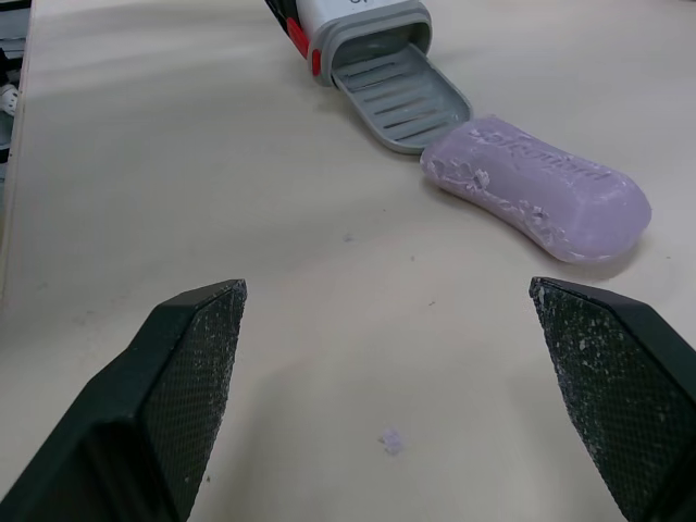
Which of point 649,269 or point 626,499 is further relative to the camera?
point 649,269

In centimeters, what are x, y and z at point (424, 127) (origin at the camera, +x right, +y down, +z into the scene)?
(3.8, -6.8, 21.7)

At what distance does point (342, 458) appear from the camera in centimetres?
11.1

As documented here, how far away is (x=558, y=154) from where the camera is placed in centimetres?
16.5

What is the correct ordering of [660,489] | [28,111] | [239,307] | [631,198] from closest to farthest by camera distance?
[660,489] → [239,307] → [631,198] → [28,111]

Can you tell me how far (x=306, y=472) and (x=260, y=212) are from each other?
4.24 inches

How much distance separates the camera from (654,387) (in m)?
0.063

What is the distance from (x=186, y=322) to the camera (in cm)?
7.1

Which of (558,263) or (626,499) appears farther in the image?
(558,263)

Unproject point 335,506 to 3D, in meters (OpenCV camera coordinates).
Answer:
(-0.004, 0.061, 0.103)

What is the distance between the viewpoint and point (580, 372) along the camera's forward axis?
83 millimetres

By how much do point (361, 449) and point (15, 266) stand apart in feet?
0.492

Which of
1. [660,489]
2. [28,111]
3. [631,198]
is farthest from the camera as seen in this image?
[28,111]

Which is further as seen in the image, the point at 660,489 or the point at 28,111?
the point at 28,111

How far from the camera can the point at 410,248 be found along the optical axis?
167 millimetres

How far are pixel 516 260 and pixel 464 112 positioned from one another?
97 millimetres

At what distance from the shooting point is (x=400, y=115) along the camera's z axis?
0.736 feet

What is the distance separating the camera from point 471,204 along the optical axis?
0.607ft

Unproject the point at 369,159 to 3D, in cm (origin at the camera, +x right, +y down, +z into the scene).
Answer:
(0.9, -4.9, 20.8)

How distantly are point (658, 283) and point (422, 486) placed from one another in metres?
0.118

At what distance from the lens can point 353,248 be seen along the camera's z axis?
0.547 feet

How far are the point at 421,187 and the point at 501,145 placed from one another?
0.128 feet

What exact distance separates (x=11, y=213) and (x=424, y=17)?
222mm
